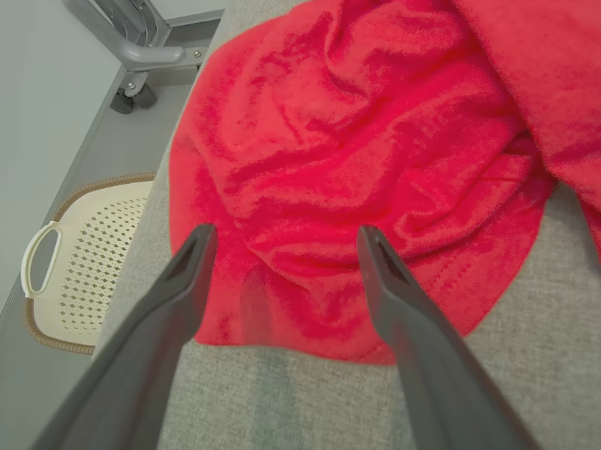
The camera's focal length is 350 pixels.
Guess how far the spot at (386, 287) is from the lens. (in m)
About 0.085m from the camera.
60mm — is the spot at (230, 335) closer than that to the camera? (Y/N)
N
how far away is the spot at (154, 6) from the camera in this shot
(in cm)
Approximately 74.6cm.
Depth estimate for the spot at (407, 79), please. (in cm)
Roughly 12.2cm.
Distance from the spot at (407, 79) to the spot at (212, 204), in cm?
8.6cm
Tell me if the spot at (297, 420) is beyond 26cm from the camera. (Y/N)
N
